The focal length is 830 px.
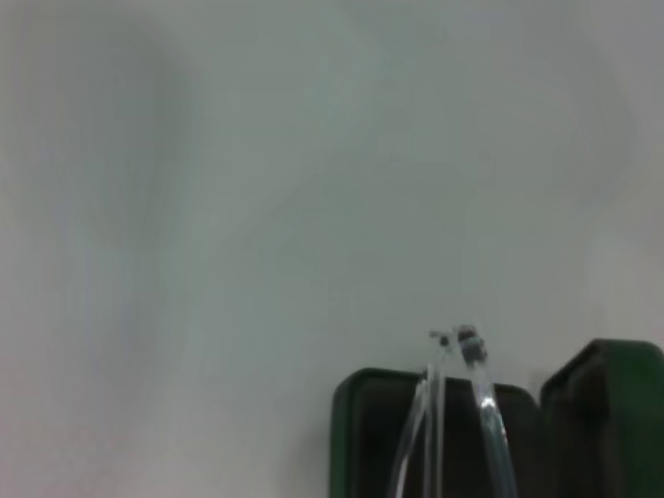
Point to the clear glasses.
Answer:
[493,425]

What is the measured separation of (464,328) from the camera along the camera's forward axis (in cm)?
28.0

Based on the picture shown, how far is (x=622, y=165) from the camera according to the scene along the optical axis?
0.334m

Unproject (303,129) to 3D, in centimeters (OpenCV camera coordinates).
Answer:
(-1.0, -4.2, 29.2)

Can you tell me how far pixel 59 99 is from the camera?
26.7 cm

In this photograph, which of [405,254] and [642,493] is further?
[405,254]

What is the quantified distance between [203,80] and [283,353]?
0.331ft

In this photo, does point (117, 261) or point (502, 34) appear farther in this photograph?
point (502, 34)

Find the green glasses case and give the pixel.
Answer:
[634,449]

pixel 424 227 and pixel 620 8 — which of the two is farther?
pixel 620 8

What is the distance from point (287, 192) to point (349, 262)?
0.104 feet

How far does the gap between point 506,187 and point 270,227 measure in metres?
0.094

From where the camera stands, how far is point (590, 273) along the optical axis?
306 millimetres

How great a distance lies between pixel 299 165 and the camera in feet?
0.935

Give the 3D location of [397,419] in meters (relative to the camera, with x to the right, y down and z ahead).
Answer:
(0.019, 0.049, 0.239)

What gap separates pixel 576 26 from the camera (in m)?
0.362

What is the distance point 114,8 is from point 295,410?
152mm

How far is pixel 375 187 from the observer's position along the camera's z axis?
0.955 feet

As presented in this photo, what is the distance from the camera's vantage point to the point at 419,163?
30.1 cm
